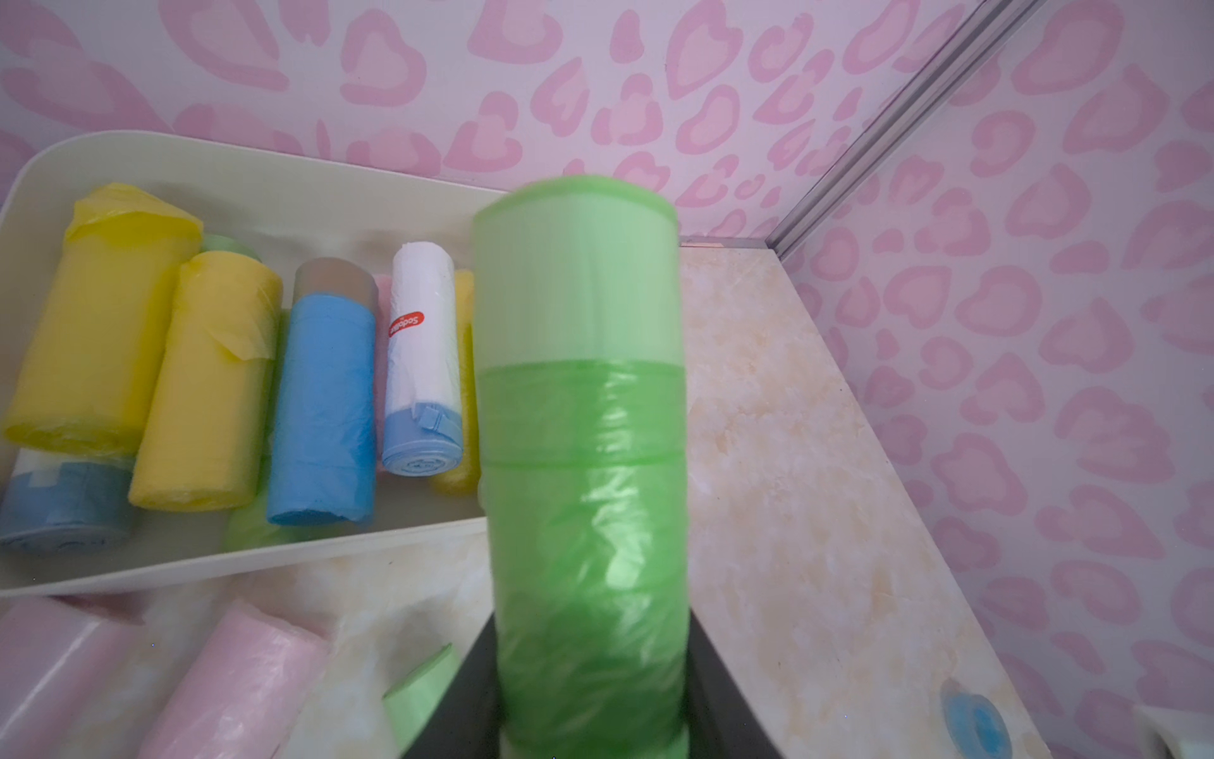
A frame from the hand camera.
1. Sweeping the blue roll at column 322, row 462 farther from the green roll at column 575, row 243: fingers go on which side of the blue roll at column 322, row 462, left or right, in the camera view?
right
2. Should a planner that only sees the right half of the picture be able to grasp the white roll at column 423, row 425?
no
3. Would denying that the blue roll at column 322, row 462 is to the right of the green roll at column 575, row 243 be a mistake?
no
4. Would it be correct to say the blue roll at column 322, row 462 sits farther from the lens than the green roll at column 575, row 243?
yes
